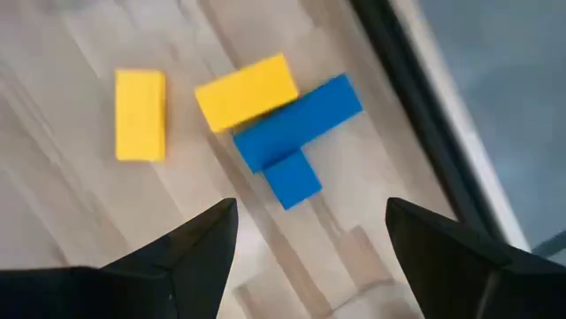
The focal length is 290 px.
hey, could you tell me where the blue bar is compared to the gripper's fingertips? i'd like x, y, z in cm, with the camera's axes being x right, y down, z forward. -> (-0.3, -4.7, 9.0)
